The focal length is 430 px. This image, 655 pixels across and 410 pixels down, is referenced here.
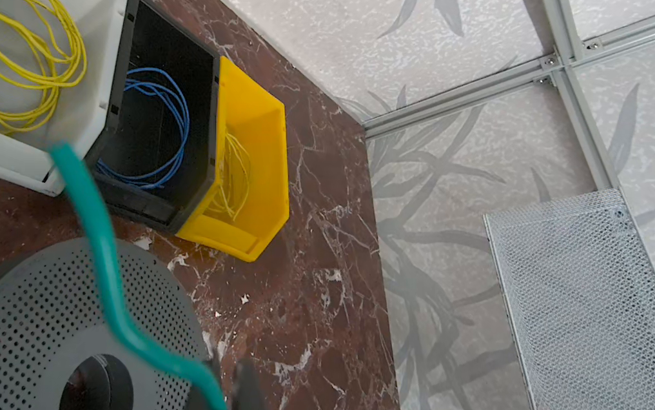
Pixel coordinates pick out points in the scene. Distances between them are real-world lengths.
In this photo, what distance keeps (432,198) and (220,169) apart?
635 mm

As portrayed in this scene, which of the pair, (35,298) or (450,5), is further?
(450,5)

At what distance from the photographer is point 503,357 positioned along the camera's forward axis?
84.2 centimetres

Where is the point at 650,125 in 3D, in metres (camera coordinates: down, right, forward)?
(-0.129, 0.498, 0.819)

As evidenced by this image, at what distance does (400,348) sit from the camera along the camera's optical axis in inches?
36.26

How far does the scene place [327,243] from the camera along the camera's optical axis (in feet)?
2.382

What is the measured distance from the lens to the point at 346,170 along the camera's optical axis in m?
0.852

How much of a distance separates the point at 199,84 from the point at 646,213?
2.355 feet

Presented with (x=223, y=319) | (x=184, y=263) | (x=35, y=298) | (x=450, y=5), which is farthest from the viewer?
(x=450, y=5)

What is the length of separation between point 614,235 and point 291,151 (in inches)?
19.42

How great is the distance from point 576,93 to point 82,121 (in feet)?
2.717

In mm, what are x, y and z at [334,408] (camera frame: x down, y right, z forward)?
(250, -1, 642)

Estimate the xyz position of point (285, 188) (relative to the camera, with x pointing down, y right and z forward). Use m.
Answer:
(-0.019, -0.052, 0.502)

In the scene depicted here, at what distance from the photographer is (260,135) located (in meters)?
0.534

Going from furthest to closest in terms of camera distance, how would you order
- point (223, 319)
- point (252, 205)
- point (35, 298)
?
point (252, 205) > point (223, 319) > point (35, 298)

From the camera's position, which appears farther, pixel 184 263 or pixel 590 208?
pixel 590 208

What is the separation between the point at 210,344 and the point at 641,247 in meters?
0.637

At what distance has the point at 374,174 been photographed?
1.035m

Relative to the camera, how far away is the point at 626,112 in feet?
2.743

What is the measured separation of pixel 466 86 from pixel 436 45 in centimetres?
14.9

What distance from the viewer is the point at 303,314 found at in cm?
62.3

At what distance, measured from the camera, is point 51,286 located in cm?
25.3

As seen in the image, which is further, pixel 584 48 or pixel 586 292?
pixel 584 48
